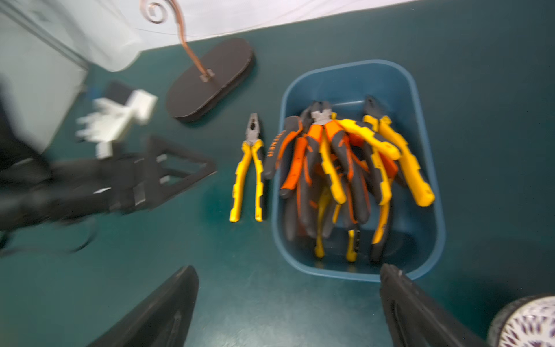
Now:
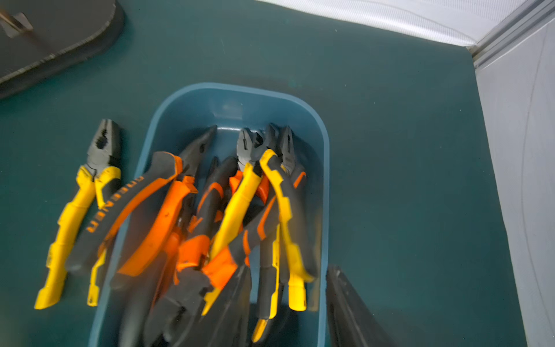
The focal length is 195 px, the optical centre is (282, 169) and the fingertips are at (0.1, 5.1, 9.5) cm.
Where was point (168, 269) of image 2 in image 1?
[305, 188]
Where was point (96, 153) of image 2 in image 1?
[250, 133]
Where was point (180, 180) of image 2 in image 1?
[301, 136]
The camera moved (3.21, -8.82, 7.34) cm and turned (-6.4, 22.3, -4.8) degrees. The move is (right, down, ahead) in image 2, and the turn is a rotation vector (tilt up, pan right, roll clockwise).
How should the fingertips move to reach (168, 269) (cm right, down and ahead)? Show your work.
In image 1: (305, 188)
Lens distortion: small
With the camera's turn undone = (305, 188) rotated by (6.4, -22.3, 4.8) degrees = (227, 165)
Shift in y = 165 - 269 = -104 px
Pixels from centre = 165 - 169 = -4 px
Depth = (focal length · move down - pixels from centre · move ahead) / shift = (195 · (-8.82) - (-4) · 7.34) / (-104) = (-1719.9 - (-29.36)) / (-104) = -1690.54 / (-104) = 16.3 cm
Right of the camera ≈ -9.7 cm
Down from the camera ≈ 7.7 cm
Offset = (right, down, depth) - fingertips = (-9.7, 7.7, 16.3) - (0.1, 5.1, 9.5) = (-9.8, 2.6, 6.8) cm
Is that point where the fingertips would close? no
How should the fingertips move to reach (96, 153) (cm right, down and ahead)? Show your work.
In image 1: (250, 133)
Lens distortion: small
With the camera's turn undone = (250, 133) rotated by (6.4, -22.3, 4.8) degrees = (164, 95)
Shift in x = 164 - 96 = 68 px
Pixels from centre = 164 - 282 = -118 px
Depth = (focal length · move right - pixels from centre · move ahead) / shift = (195 · 3.21 - (-118) · 7.34) / 68 = (625.95 - (-866.12)) / 68 = 1492.07 / 68 = 21.9 cm
Right of the camera ≈ -21.1 cm
Down from the camera ≈ -1.7 cm
Offset = (right, down, depth) - fingertips = (-21.1, -1.7, 21.9) - (0.1, 5.1, 9.5) = (-21.2, -6.8, 12.4) cm
Is that point where the fingertips would close? no
